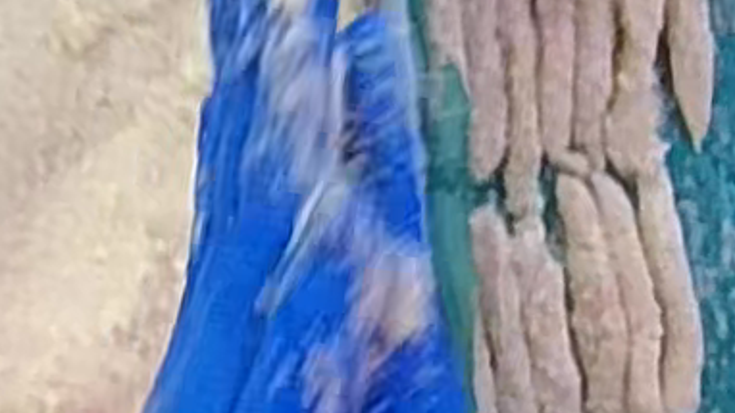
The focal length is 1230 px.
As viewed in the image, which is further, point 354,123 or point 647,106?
point 647,106

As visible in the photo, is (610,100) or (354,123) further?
(610,100)

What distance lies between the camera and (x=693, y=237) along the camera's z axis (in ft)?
1.780

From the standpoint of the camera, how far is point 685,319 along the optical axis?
53.6cm

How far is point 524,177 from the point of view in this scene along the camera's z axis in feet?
1.744

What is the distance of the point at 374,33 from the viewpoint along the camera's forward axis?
0.317 m

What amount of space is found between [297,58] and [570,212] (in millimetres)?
280

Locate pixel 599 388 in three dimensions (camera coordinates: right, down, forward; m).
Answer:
(0.102, 0.081, 0.536)

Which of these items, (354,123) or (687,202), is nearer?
(354,123)

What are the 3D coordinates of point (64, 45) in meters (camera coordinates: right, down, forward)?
(-0.126, -0.067, 0.520)

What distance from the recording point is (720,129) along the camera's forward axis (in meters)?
0.539

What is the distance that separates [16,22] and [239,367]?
28.2cm

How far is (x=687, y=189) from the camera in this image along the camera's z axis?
1.772ft

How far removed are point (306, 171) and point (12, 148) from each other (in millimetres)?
273

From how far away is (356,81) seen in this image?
311 mm

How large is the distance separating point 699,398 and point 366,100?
301 millimetres

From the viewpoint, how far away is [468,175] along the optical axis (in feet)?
1.712

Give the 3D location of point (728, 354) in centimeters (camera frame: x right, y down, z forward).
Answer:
(16.3, 6.7, 54.6)

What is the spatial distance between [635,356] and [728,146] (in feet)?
0.337

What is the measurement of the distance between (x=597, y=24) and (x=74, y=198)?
23.4 cm

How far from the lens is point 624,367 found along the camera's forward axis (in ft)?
1.745
